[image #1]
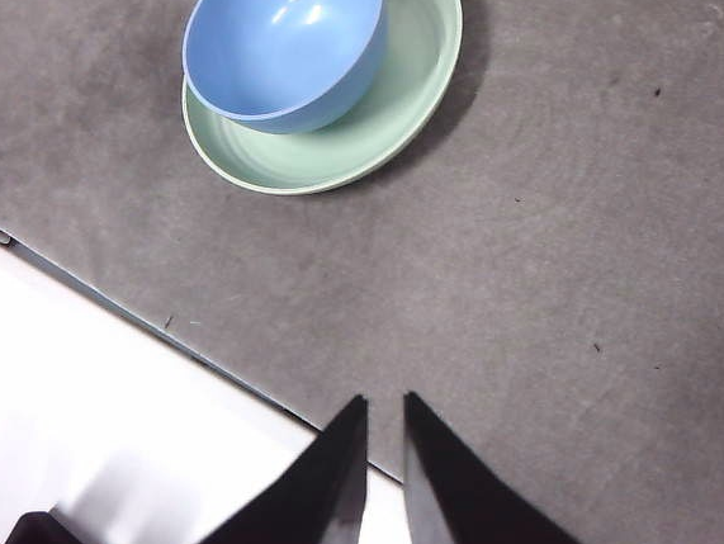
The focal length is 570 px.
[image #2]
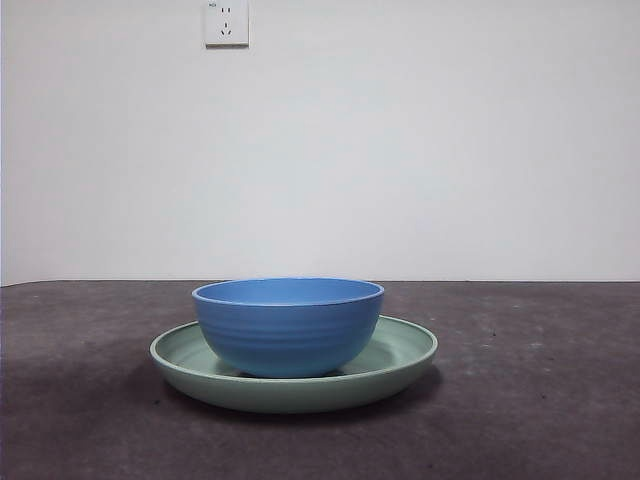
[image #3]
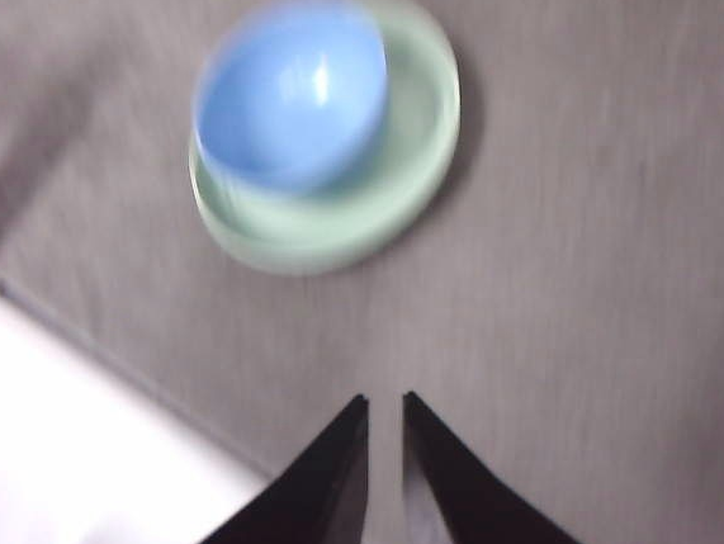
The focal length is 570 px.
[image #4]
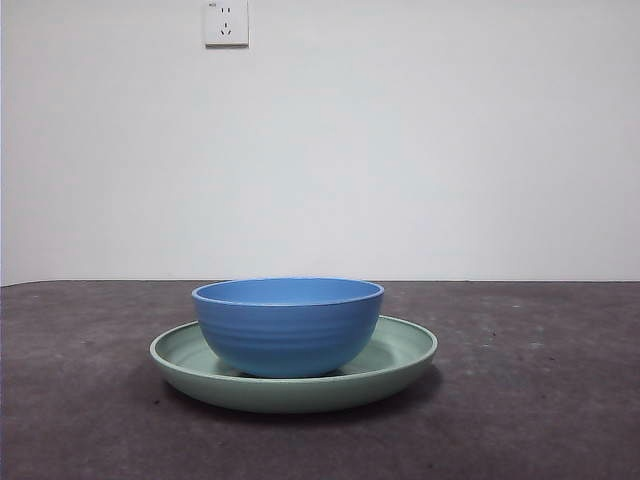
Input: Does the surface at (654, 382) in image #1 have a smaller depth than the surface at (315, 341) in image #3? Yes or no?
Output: yes
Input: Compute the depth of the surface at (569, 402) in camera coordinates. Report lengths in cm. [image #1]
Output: 28.3 cm
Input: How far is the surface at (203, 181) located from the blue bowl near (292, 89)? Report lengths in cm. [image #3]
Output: 9.5 cm
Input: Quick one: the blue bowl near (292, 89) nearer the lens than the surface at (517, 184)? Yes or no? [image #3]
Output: no
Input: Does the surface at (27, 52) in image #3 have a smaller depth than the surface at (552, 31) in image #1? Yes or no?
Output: no
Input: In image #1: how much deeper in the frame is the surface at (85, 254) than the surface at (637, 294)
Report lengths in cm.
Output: 13.9 cm
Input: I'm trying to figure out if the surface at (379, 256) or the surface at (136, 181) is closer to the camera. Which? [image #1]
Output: the surface at (379, 256)
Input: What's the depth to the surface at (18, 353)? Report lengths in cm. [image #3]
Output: 43.8 cm
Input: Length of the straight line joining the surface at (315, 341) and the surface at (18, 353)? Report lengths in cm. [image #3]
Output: 24.0 cm
